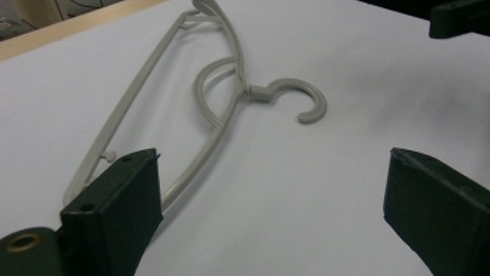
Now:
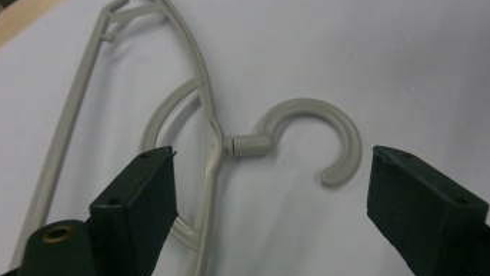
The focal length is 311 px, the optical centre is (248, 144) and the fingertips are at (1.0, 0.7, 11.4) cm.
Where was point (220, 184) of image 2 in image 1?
[236, 110]
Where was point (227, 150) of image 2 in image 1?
[246, 91]
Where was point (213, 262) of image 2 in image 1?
[224, 142]
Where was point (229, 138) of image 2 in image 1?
[249, 85]
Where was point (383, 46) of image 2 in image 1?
[354, 67]
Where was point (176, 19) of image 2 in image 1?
[229, 28]
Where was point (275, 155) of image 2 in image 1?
[273, 104]
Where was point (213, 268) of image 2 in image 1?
[223, 142]
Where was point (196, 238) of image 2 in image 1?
[218, 121]
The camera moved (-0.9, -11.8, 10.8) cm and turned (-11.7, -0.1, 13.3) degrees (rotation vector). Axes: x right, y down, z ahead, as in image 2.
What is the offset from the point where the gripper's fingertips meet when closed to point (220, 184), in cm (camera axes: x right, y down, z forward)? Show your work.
Same point in image 1: (236, 110)
Lens distortion: small
Corrected for the turn = (236, 110) rotated by (11.7, 0.1, -13.3) degrees = (221, 48)
Shift in y = 48 − 184 = -136 px
Pixels from centre = 48 − 144 = -96 px
Depth = (focal length × move down − pixels from centre × move ahead) ÷ shift = (311 × (-11.8) − (-96) × 10.8) ÷ (-136) = (-3669.8 − (-1036.8)) ÷ (-136) = -2633 ÷ (-136) = 19.4 cm
Right of the camera = (x − centre x) × depth ÷ focal length = (220 − 248) × 19.4 ÷ 311 = -1.7 cm
Down from the camera = (y − centre y) × depth ÷ focal length = (184 − 144) × 19.4 ÷ 311 = 2.5 cm
Offset = (right, down, depth) − fingertips = (-1.7, 2.5, 19.4) − (1.0, 0.7, 11.4) = (-2.7, 1.8, 8.0) cm
Would the fingertips close on that exact spot? no
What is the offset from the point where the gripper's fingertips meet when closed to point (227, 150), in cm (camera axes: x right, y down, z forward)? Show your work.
Same point in image 1: (246, 91)
Lens distortion: small
Corrected for the turn = (246, 91) rotated by (11.7, 0.1, -13.3) degrees = (226, 25)
Shift in y = 25 − 150 = -125 px
Pixels from centre = 25 − 144 = -119 px
Depth = (focal length × move down − pixels from centre × move ahead) ÷ shift = (311 × (-11.8) − (-119) × 10.8) ÷ (-125) = (-3669.8 − (-1285.2)) ÷ (-125) = -2384.6 ÷ (-125) = 19.1 cm
Right of the camera = (x − centre x) × depth ÷ focal length = (227 − 248) × 19.1 ÷ 311 = -1.3 cm
Down from the camera = (y − centre y) × depth ÷ focal length = (150 − 144) × 19.1 ÷ 311 = 0.4 cm
Offset = (right, down, depth) − fingertips = (-1.3, 0.4, 19.1) − (1.0, 0.7, 11.4) = (-2.3, -0.3, 7.7) cm
Would the fingertips close on that exact spot? no
